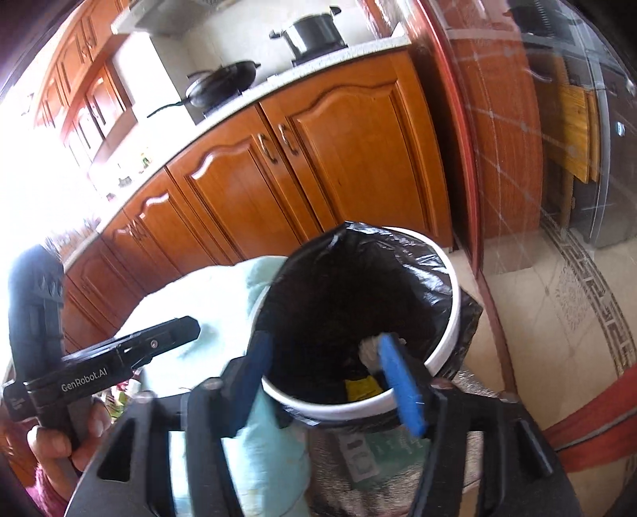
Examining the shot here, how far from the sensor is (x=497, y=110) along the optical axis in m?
0.264

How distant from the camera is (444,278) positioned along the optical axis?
0.184 meters

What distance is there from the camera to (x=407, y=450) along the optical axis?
274 mm

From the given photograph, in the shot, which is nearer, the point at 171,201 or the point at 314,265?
the point at 314,265

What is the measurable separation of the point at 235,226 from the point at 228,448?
0.850 metres

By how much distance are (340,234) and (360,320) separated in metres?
0.113

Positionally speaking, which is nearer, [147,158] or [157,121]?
[157,121]

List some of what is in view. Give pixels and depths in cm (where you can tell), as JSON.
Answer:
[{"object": "counter", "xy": [284, 81], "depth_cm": 50.0}, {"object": "yellow scrap", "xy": [360, 388]}]

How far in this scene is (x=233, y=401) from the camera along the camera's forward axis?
0.069m

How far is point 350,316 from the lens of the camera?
0.312m

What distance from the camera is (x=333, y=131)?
0.617m

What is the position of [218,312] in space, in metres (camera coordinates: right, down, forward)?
(-0.155, 0.058, 0.336)

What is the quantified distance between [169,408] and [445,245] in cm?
92.1

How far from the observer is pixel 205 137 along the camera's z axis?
65.5cm

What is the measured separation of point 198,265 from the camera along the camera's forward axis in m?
1.095

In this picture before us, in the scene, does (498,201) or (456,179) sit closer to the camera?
(498,201)

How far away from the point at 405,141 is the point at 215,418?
740mm

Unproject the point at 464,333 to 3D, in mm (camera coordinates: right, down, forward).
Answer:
(110, 47, 165)
